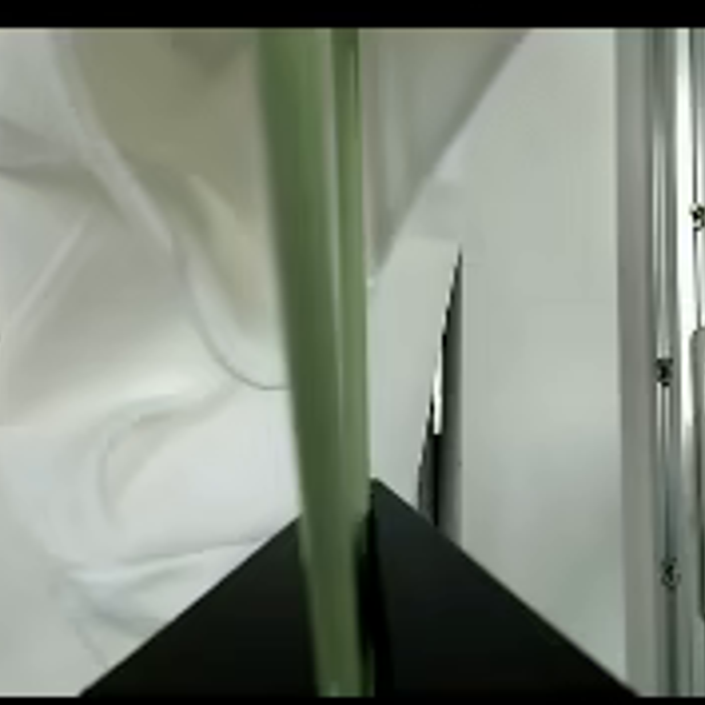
**From where this photo was taken, how far away is the spot at pixel (x=691, y=491), in millimeters?**
roughly 316 mm

**The spot at pixel (x=535, y=479) — depth, in millimeters?**
roughly 317 mm

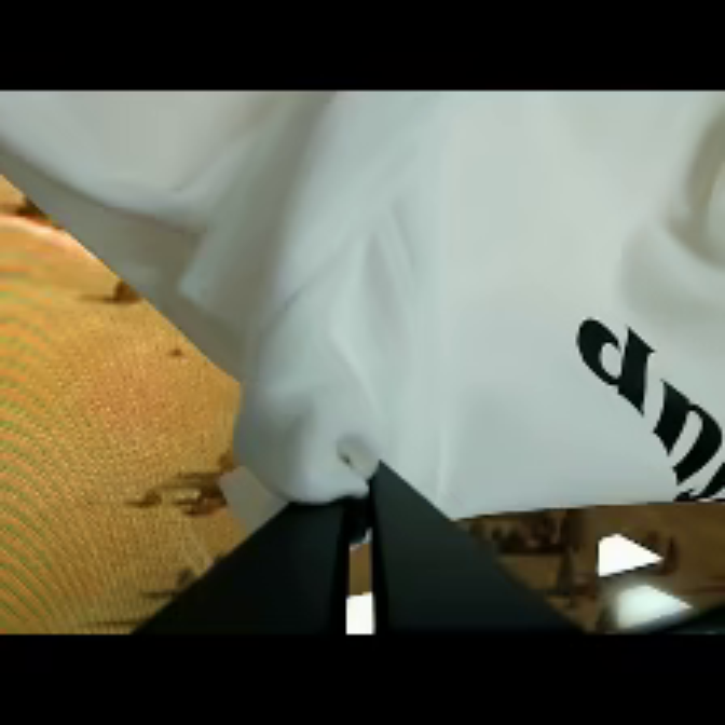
**From where this photo was taken, how far away is the spot at pixel (x=66, y=318), in millimeters?**
roughly 230 mm

**The spot at pixel (x=89, y=270) — depth, in millimeters?**
roughly 231 mm

